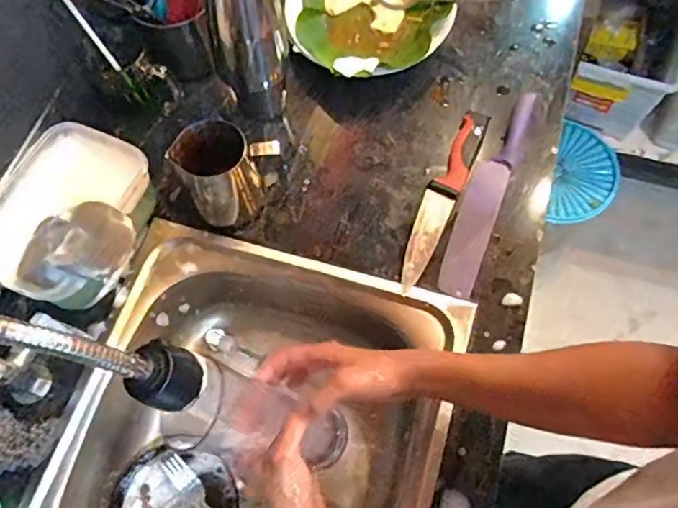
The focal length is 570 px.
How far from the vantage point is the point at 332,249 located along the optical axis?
68.9 centimetres

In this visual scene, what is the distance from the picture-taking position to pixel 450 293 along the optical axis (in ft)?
2.15

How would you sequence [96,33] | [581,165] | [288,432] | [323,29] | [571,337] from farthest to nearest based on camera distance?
[571,337]
[581,165]
[323,29]
[96,33]
[288,432]

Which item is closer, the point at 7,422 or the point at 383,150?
the point at 7,422

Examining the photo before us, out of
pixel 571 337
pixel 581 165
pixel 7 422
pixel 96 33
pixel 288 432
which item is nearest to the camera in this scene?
pixel 288 432

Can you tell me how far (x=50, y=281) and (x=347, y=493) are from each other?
417 millimetres

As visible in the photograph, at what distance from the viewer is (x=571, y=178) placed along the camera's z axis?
1416mm

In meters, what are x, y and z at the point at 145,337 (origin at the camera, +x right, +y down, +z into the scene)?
(-0.248, 0.106, 0.729)

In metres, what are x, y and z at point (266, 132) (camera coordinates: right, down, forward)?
(-0.099, -0.167, 0.779)

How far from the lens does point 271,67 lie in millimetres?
685

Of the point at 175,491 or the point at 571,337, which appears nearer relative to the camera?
the point at 175,491

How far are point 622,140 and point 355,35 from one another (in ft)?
3.37

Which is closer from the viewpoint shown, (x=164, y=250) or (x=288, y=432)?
(x=288, y=432)

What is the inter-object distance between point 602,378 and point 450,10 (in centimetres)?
50.6

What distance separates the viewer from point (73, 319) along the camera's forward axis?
651 millimetres

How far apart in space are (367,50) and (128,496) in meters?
0.64

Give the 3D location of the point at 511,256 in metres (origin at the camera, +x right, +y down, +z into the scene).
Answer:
(0.204, 0.003, 0.674)

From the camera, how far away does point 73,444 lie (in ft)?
1.95

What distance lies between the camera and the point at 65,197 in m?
0.64

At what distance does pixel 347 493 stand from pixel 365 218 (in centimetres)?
33.5

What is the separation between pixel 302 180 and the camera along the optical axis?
28.69 inches

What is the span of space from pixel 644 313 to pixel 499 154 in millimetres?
1160

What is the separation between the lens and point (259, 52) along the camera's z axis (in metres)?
0.67
